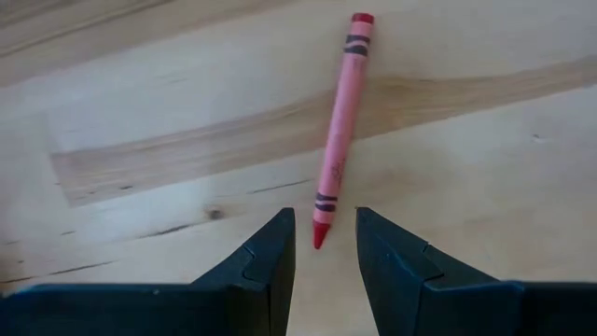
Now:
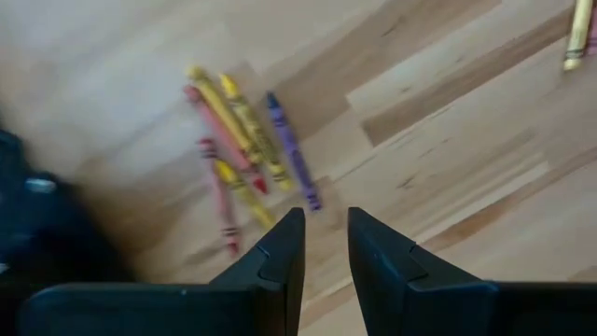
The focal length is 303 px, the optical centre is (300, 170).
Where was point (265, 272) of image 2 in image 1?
on the gripper
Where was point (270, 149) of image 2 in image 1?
out of view
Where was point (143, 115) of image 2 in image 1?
out of view
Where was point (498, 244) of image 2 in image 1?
out of view
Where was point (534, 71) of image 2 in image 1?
out of view
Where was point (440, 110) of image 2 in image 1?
out of view
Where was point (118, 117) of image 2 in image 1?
out of view
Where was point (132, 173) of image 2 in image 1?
out of view
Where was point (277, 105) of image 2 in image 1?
out of view
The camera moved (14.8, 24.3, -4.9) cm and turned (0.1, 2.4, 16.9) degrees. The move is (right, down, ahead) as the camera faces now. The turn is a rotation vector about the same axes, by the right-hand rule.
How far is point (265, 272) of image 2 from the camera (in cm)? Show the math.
Match in image 1: it moves with the camera, so can't triangulate
Depth by eye ≈ 6.2 cm
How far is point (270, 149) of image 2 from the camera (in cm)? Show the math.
Match in image 1: out of view, so can't triangulate
Depth by eye ≈ 22.0 cm
